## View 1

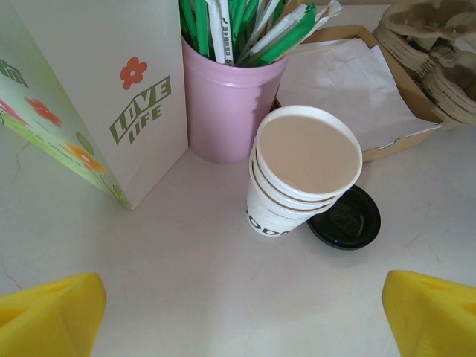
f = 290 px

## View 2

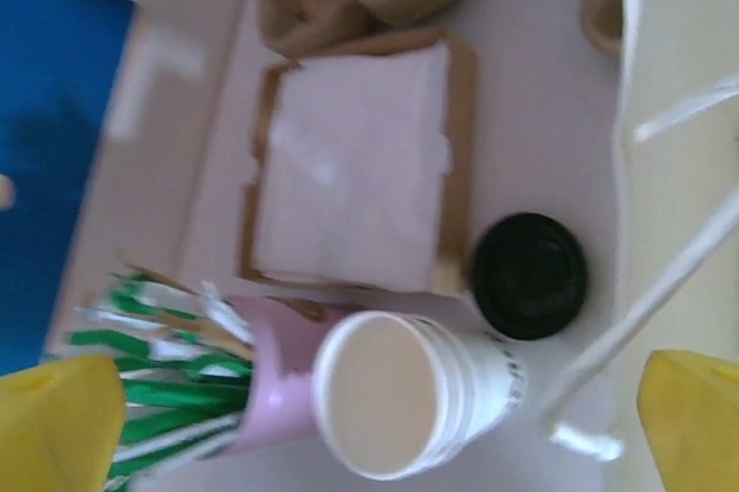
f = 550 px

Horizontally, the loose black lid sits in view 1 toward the right.
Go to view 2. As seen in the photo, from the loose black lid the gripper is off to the left.
